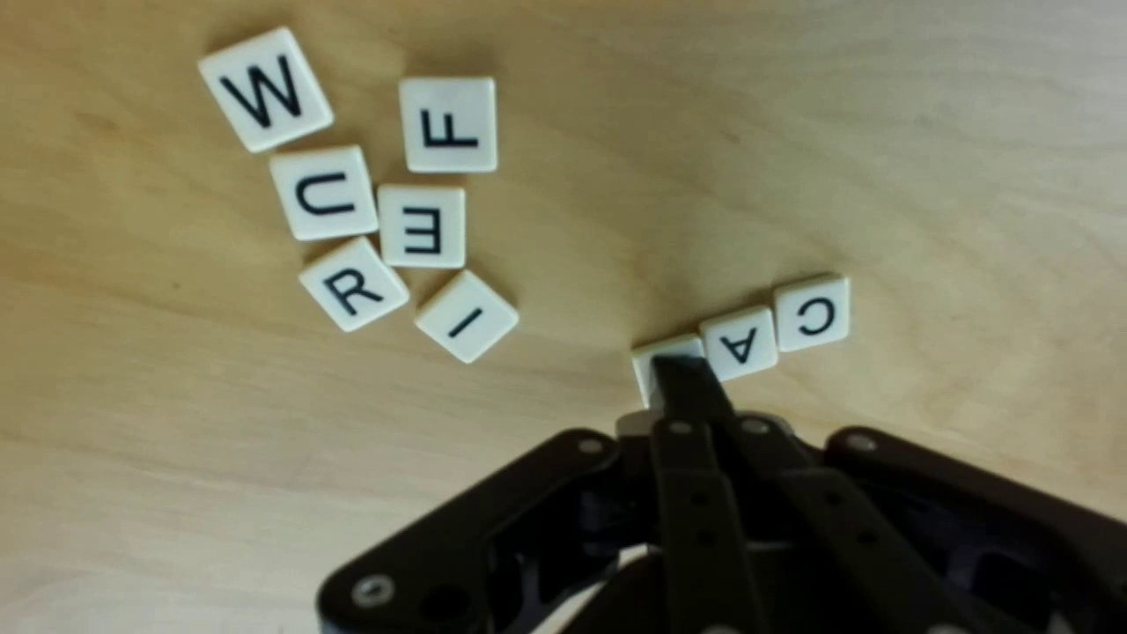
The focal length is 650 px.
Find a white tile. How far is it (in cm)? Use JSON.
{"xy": [260, 77], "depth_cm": 12.3}
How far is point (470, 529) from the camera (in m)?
0.097
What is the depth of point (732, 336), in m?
0.168
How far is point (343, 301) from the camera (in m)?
0.149
